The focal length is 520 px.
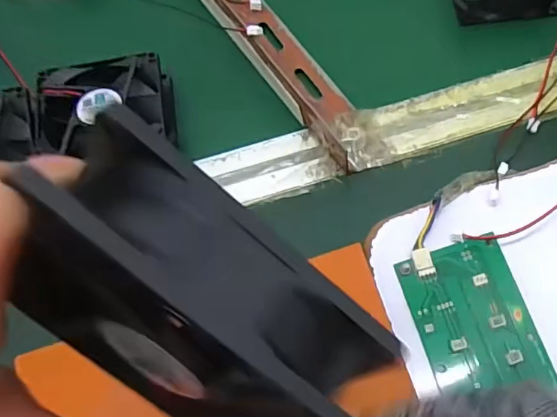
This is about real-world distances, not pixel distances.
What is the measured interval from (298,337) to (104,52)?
1.328 feet

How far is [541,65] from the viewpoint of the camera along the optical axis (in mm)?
365

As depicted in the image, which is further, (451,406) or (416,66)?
(416,66)

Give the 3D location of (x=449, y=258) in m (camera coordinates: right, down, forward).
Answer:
(0.103, 0.030, 0.299)

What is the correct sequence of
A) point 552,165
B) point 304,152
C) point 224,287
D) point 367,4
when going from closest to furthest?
1. point 224,287
2. point 552,165
3. point 304,152
4. point 367,4

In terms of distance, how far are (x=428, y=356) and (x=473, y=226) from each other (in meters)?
0.09

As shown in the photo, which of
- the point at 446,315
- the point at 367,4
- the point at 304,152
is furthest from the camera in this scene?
the point at 367,4

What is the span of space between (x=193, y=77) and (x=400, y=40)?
17.9 centimetres

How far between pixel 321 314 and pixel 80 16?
42.6cm

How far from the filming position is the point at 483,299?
0.938 feet

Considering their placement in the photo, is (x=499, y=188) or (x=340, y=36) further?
(x=340, y=36)

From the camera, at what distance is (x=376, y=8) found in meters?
0.46

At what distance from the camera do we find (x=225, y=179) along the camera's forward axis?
0.37 m

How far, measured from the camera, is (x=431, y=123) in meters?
0.36

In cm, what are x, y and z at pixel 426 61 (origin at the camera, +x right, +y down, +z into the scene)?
(13.7, -13.2, 47.4)

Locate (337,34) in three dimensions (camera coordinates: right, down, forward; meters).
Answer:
(0.056, -0.146, 0.464)

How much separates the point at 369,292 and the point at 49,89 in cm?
25.5

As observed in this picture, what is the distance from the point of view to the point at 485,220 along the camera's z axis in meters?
0.31

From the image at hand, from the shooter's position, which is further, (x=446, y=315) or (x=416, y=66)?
(x=416, y=66)

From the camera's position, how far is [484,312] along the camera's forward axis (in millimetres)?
283

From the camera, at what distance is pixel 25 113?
0.40m

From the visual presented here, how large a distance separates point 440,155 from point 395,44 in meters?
0.16

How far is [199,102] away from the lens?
18.77 inches
